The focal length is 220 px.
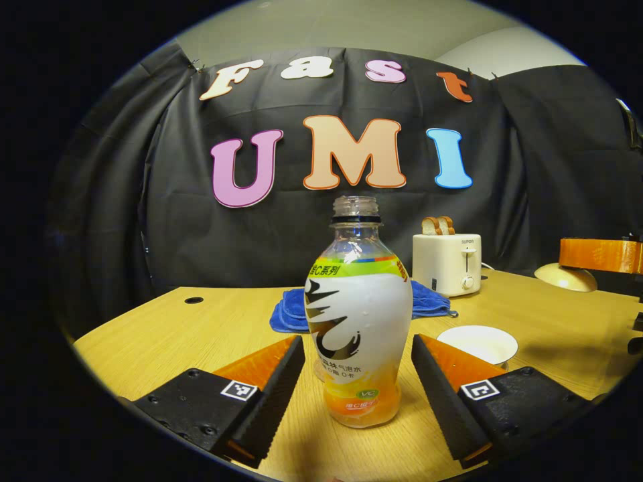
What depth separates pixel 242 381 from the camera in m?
0.08

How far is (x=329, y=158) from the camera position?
23.98 inches

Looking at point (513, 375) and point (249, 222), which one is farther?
point (249, 222)

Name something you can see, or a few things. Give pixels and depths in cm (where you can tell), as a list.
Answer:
- counter (198,335): 27.2 cm
- water bottle (359,321)

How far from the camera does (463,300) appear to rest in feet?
1.06

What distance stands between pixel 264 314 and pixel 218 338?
4.67 inches

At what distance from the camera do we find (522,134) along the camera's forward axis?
20.01 inches

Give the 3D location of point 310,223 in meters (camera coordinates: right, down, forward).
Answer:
(-0.033, -0.059, 0.623)

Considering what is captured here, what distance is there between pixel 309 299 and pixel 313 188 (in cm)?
54.7

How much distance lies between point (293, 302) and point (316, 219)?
32.5 cm

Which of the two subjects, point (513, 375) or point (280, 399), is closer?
point (513, 375)

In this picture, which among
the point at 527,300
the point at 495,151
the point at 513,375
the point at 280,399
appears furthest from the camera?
the point at 495,151

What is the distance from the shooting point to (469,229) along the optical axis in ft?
2.07

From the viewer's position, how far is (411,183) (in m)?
0.63

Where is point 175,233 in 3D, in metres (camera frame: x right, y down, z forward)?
(-0.479, -0.031, 0.581)

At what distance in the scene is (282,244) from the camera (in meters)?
0.62

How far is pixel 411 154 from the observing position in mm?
630

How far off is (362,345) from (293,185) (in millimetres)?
586
